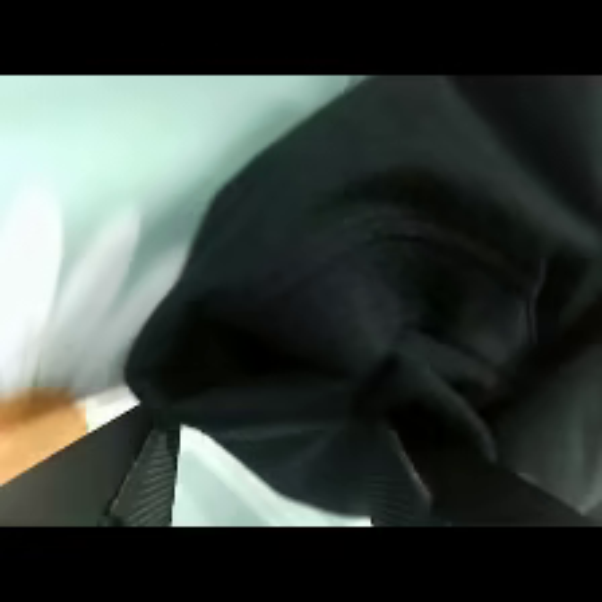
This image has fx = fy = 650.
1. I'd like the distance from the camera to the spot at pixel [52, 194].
0.13 m.
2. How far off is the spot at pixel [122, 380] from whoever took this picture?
0.17 m.
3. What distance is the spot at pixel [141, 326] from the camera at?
0.16 m.
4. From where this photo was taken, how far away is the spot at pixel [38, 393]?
0.15 m.
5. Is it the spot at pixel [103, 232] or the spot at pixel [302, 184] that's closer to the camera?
The spot at pixel [103, 232].
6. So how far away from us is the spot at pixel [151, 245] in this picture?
0.15 m.
